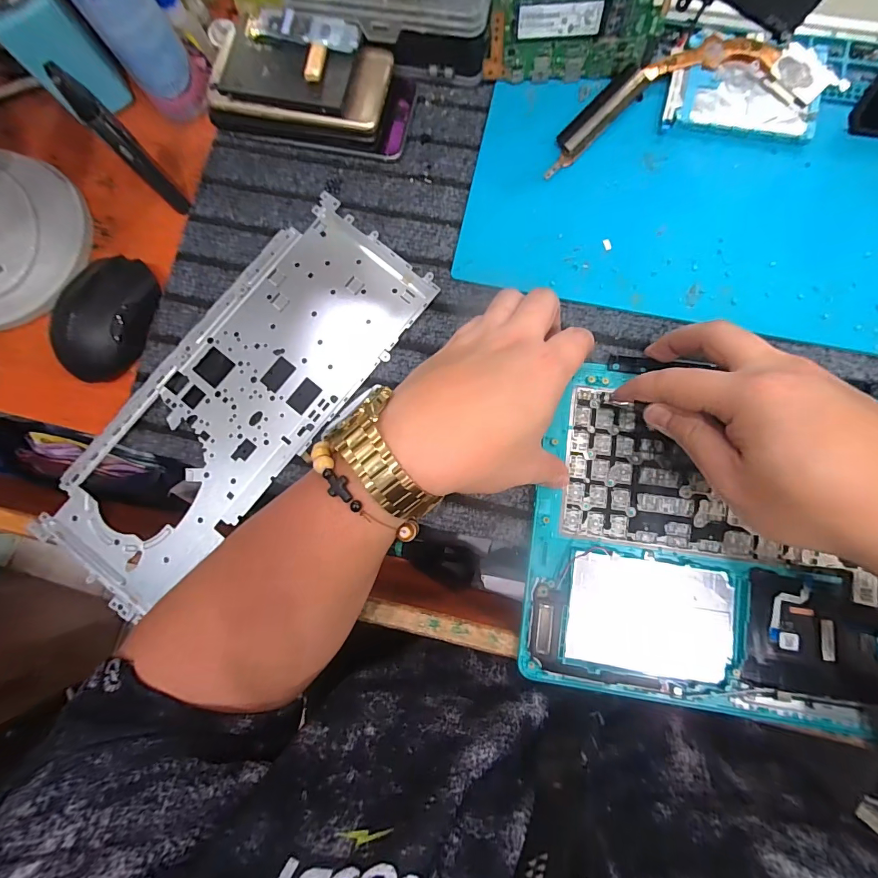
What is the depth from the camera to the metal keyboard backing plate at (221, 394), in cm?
32.0
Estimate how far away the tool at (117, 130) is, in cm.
29.7
